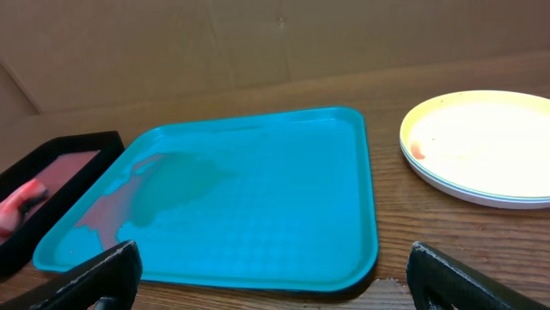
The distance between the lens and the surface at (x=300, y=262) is 26.5 cm.
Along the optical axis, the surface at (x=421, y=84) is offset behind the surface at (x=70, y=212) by 8.2 cm.
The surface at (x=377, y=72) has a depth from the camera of 55.0 cm.
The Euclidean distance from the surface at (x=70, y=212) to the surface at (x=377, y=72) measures 57.5 cm.
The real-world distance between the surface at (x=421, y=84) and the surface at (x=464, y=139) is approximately 17.7 cm.
